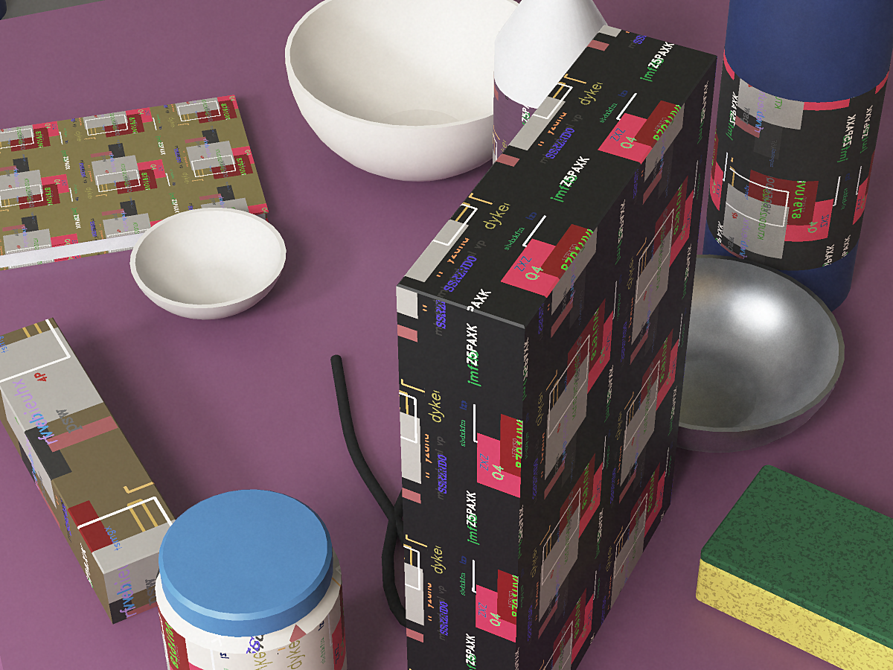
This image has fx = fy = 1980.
Which has the larger depth value, the box @ (552, 363) or the bowl @ (208, 262)?
Answer:
The bowl
Which has the larger depth value, the spot at (417, 42) or the jar @ (251, 586)?
Answer:
The spot at (417, 42)
Which has the larger depth value, the spot at (588, 235) or the spot at (702, 372)?
Answer:
The spot at (702, 372)
Which has the larger depth value, the spot at (466, 515) or the spot at (356, 388)?
Answer:
The spot at (356, 388)
Measure the jar @ (251, 586) to the bowl @ (208, 262), straight line.
Answer:
0.366 meters
Is the spot at (797, 244) at less than 2.6 meters from the camera?
Answer:
Yep
Where along the depth axis is the spot at (827, 42), counting from the camera?
Answer:
1.002 meters
Let me check the distance from the spot at (356, 388) to the box @ (552, 363).
Answer:
0.349 meters
